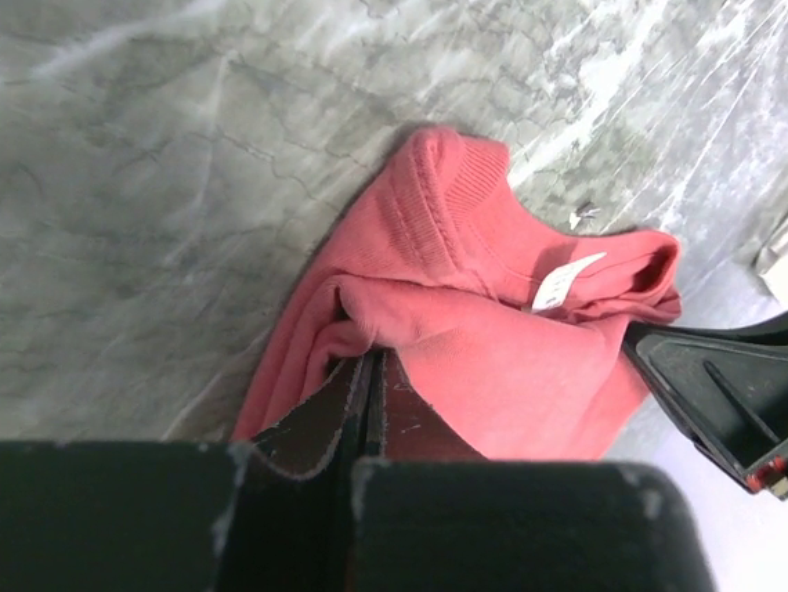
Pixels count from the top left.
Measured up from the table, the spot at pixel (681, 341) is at 38 millimetres.
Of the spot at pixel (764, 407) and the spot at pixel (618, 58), the spot at pixel (618, 58) is lower.
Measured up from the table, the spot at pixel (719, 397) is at 63 millimetres.
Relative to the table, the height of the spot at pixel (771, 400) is 80 millimetres.
